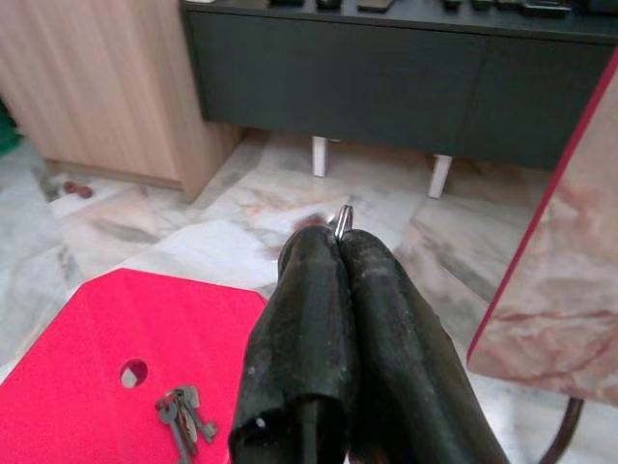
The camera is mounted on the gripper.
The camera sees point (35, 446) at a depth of 14 inches.
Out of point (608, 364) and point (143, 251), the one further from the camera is point (143, 251).
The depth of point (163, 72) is 39 inches.
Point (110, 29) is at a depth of 36 inches.
